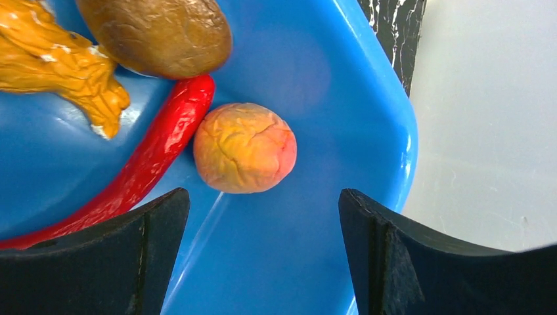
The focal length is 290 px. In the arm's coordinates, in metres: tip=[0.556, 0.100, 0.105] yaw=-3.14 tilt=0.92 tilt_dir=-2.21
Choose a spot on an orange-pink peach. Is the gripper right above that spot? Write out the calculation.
Orange-pink peach: at (244, 147)
Spot straight below the gripper: (230, 180)
Error right in the image ~ 0.006 m
Error up in the image ~ 0.020 m
Image right, in the arm's axes = (cos(yaw), sin(yaw)) = (cos(-3.14), sin(-3.14)) = (-1.000, -0.002)
Image up, in the arm's axes = (-sin(yaw), cos(yaw)) = (0.002, -1.000)
Move = error right * image right + error up * image up = 0.006 * (-1.000, -0.002) + 0.020 * (0.002, -1.000) = (-0.006, -0.020) m
New position = tip + move = (0.556, 0.100) + (-0.006, -0.020) = (0.550, 0.080) m
Length of the move = sqrt((-0.006)**2 + (-0.020)**2) = 0.021 m
Lined up (within 0.02 m)? 0.021 >= 0.02, so no
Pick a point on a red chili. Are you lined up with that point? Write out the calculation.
Red chili: at (151, 164)
Spot straight below the gripper: (230, 180)
Error right in the image ~ -0.039 m
Error up in the image ~ 0.011 m
Image right, in the arm's axes = (cos(yaw), sin(yaw)) = (cos(-3.14), sin(-3.14)) = (-1.000, -0.002)
Image up, in the arm's axes = (-sin(yaw), cos(yaw)) = (0.002, -1.000)
Move = error right * image right + error up * image up = -0.039 * (-1.000, -0.002) + 0.011 * (0.002, -1.000) = (0.039, -0.011) m
New position = tip + move = (0.556, 0.100) + (0.039, -0.011) = (0.595, 0.089) m
Length of the move = sqrt(0.039**2 + (-0.011)**2) = 0.041 m
Lined up (within 0.02 m)? 0.041 >= 0.02, so no
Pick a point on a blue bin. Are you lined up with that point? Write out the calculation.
Blue bin: at (295, 262)
Spot straight below the gripper: (230, 180)
Error right in the image ~ 0.028 m
Error up in the image ~ -0.052 m
Image right, in the arm's axes = (cos(yaw), sin(yaw)) = (cos(-3.14), sin(-3.14)) = (-1.000, -0.002)
Image up, in the arm's axes = (-sin(yaw), cos(yaw)) = (0.002, -1.000)
Move = error right * image right + error up * image up = 0.028 * (-1.000, -0.002) + (-0.052) * (0.002, -1.000) = (-0.028, 0.052) m
New position = tip + move = (0.556, 0.100) + (-0.028, 0.052) = (0.528, 0.152) m
Length of the move = sqrt((-0.028)**2 + 0.052**2) = 0.059 m
Lined up (within 0.02 m)? 0.059 >= 0.02, so no
